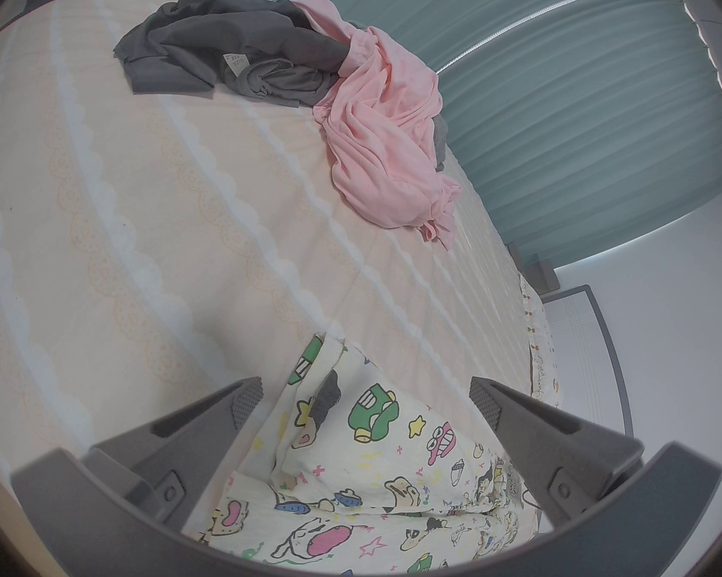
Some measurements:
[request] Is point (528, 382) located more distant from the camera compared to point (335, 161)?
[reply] yes
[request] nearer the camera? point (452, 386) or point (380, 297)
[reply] point (380, 297)
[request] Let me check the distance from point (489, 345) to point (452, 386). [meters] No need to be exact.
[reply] 0.21 meters
